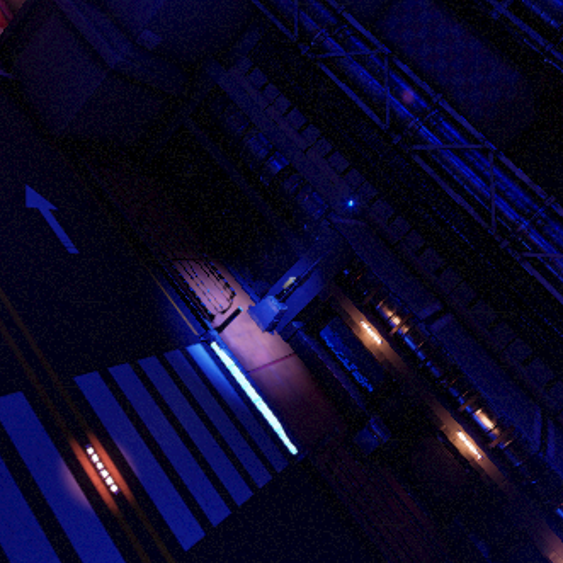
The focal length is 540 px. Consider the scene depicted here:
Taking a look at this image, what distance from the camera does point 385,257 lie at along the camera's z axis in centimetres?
1717

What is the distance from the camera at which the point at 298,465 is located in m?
17.1

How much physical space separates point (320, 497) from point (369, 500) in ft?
7.03

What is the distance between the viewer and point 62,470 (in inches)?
465

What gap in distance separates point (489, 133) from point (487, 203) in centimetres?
678

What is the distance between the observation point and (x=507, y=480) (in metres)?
18.3

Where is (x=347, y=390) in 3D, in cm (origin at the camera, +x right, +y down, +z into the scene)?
(261, 393, 2085)

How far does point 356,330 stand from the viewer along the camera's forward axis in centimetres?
2054

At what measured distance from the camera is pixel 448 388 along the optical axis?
1947 centimetres

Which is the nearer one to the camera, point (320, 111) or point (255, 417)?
point (255, 417)

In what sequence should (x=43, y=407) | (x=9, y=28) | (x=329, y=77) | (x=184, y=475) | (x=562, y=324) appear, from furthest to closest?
(x=9, y=28) > (x=329, y=77) > (x=562, y=324) > (x=184, y=475) > (x=43, y=407)

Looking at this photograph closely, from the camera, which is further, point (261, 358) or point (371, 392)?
point (371, 392)

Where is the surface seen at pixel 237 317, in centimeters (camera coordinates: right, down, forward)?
(-147, 117, 2054)

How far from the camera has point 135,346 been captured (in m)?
15.9

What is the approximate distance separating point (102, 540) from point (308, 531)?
5960 mm

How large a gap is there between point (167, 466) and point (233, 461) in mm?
2199

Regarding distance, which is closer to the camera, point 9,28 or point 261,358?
point 261,358

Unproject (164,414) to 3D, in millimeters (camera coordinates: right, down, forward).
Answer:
(-2832, 3227, 14796)

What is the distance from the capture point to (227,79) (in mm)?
22291

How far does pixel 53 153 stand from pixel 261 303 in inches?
364

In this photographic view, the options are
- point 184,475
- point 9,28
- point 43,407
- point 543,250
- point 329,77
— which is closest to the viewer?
point 43,407

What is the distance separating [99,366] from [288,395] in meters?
6.86

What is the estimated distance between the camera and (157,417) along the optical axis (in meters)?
14.6
